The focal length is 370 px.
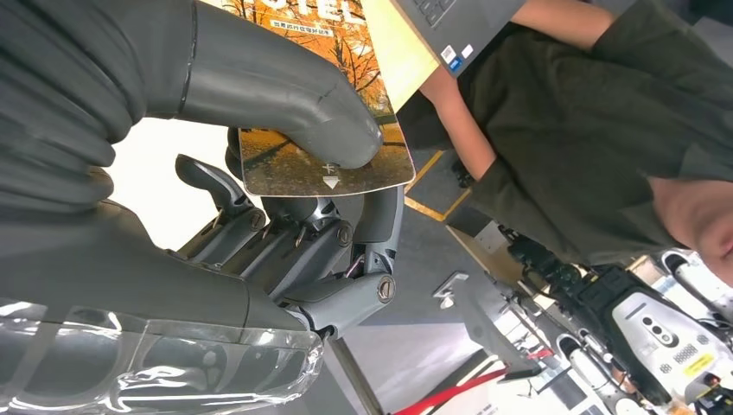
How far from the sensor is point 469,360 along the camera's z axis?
229.15 inches

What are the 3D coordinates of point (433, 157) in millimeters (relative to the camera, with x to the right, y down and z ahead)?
(363, -293, 2006)

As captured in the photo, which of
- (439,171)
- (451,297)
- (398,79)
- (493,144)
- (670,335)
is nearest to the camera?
(398,79)

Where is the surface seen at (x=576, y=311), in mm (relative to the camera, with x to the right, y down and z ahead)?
(965, 455, 1691)

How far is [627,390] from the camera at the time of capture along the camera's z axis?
1.46 metres

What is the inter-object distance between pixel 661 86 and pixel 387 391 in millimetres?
4761

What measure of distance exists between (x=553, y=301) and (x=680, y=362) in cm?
52.4

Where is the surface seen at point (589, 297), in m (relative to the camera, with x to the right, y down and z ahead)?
(0.996, 0.382, 1.649)

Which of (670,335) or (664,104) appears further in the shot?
(670,335)

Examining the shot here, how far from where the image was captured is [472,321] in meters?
3.21

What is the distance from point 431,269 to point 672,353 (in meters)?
1.70

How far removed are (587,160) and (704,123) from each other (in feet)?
0.52

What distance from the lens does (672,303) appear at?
4.874ft

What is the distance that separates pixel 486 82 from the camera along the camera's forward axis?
0.75m

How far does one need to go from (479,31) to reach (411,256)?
221.2cm

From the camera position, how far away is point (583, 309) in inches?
65.05

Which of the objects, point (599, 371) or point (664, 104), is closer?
point (664, 104)

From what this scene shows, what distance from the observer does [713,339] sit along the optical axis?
1375 mm

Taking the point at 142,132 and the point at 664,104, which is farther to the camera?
the point at 664,104

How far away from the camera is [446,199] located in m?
2.37

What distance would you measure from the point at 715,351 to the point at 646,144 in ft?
4.25

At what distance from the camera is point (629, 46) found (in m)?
0.61

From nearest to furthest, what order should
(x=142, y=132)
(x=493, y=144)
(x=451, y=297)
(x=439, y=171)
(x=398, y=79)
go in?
(x=142, y=132), (x=398, y=79), (x=493, y=144), (x=439, y=171), (x=451, y=297)
